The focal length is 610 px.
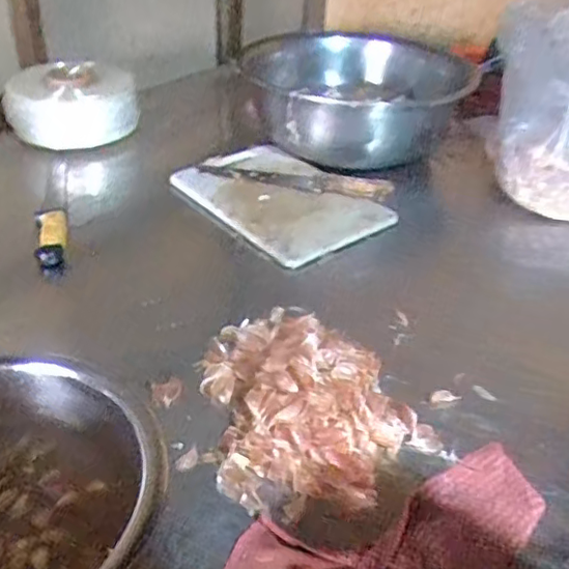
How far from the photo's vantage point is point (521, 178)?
1043 mm

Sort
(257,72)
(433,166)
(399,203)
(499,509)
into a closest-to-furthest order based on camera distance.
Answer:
(499,509) < (399,203) < (433,166) < (257,72)

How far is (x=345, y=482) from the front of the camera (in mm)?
591

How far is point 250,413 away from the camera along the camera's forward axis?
2.065 feet

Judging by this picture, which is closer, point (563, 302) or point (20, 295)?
point (563, 302)

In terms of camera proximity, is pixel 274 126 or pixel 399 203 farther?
pixel 274 126

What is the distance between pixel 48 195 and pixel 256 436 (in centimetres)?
71.7

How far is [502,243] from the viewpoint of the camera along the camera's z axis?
3.309 feet

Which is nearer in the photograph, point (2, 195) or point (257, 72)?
point (2, 195)

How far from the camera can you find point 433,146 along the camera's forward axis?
1.142 m

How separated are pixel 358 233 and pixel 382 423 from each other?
0.394 meters

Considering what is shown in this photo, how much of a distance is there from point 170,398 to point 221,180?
469mm

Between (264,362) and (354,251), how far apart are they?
34.2 centimetres

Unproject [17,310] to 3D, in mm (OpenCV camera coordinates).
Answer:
(-501, 48, 1128)

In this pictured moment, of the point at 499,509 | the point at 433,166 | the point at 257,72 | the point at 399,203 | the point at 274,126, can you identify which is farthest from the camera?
the point at 257,72

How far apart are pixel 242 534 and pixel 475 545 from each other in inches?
8.17

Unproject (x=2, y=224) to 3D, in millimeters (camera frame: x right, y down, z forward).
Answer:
(-526, -112, 1128)

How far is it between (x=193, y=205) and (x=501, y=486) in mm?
642

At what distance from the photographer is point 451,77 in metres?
1.315

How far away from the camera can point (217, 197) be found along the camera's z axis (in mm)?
1004

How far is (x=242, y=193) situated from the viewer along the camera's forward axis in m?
1.015

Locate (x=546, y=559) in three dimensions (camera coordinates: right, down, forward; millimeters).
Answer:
(231, 243, 545)

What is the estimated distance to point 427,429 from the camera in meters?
0.651
